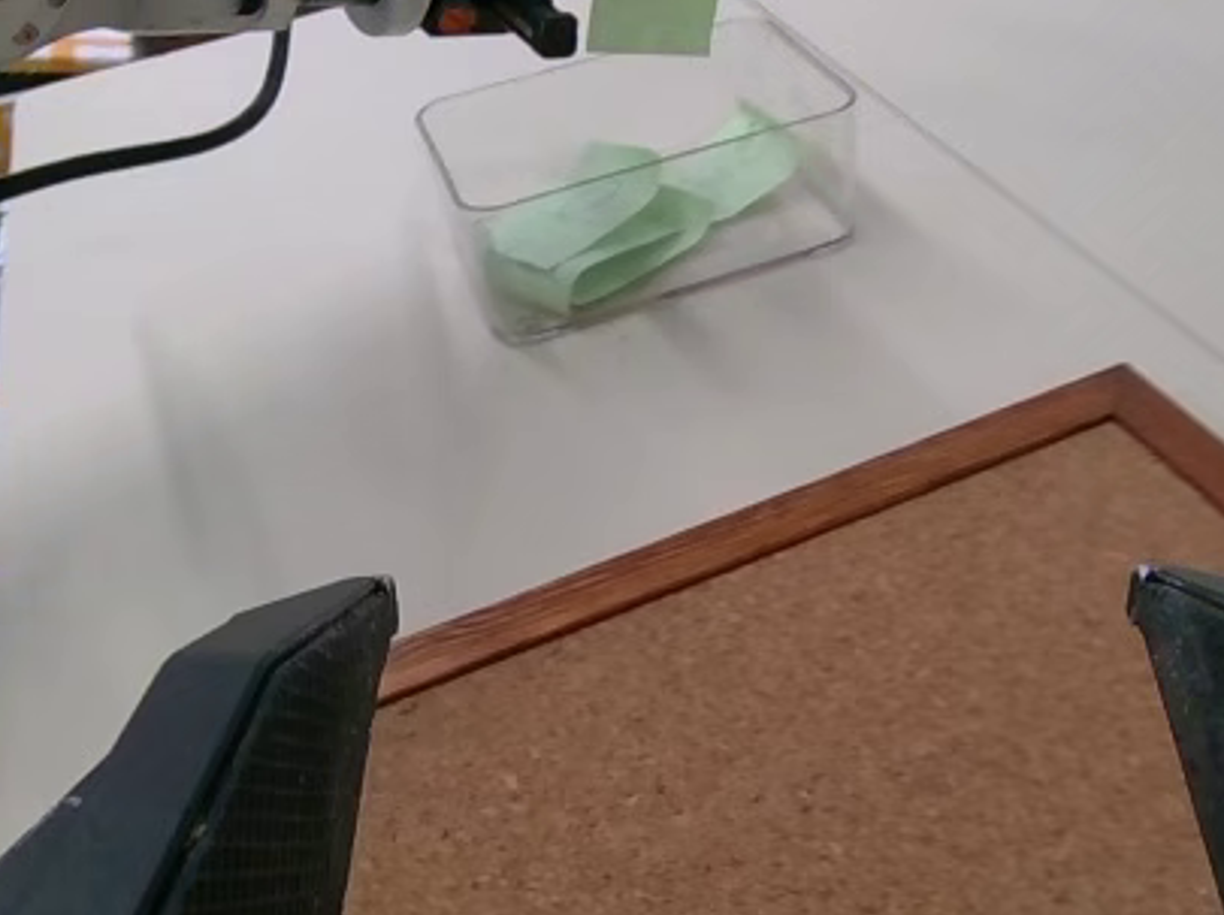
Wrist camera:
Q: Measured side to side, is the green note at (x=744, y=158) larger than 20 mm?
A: Yep.
